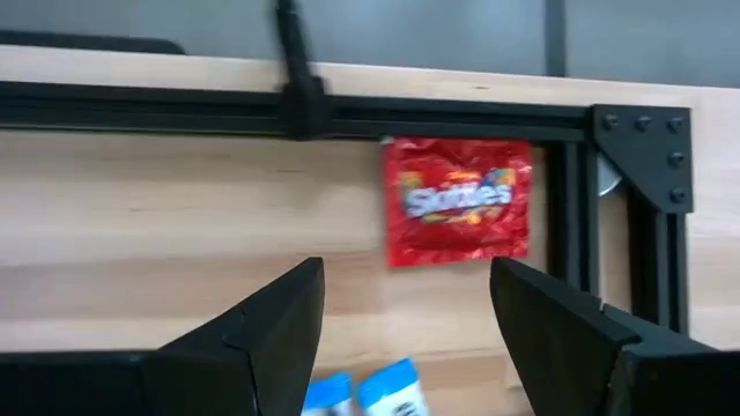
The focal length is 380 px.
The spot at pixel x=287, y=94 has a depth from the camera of 18.9 centimetres.
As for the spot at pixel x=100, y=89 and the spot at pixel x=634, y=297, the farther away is the spot at pixel x=634, y=297.
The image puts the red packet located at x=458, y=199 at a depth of 21.3 centimetres.
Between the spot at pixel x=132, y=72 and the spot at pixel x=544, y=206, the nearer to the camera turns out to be the spot at pixel x=132, y=72.
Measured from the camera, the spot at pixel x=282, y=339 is 7.1 centimetres away.
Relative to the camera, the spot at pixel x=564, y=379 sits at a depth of 7.1 centimetres.
